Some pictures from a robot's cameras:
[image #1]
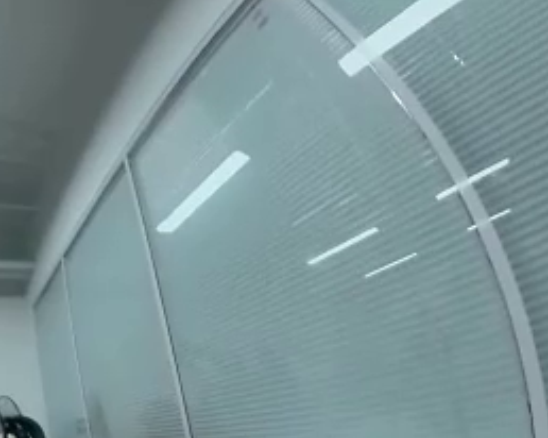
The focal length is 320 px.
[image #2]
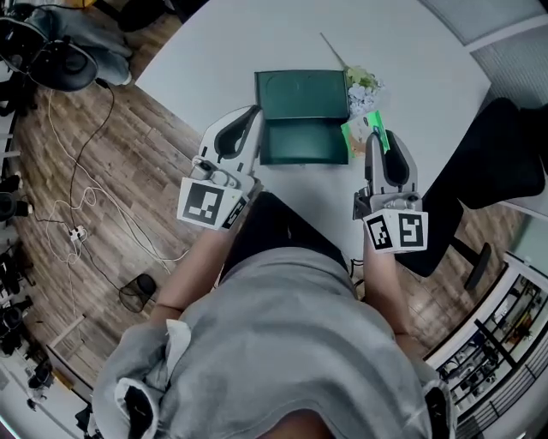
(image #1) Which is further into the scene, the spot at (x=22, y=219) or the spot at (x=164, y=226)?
The spot at (x=22, y=219) sits farther back.
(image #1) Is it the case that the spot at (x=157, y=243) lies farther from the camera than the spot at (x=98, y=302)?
no
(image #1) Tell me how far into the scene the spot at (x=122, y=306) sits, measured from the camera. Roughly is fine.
1.6 m from the camera.
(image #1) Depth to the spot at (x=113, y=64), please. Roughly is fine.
It's about 2.1 m away.
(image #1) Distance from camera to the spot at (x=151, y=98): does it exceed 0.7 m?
yes
